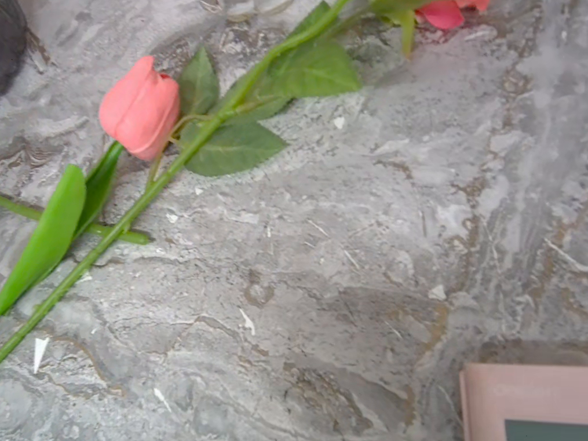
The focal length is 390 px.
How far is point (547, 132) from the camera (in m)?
0.16
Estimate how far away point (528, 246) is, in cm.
15.2
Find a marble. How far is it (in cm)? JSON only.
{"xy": [555, 198], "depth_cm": 15.2}
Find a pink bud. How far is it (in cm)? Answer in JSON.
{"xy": [138, 113], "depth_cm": 19.5}
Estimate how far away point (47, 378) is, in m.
0.22
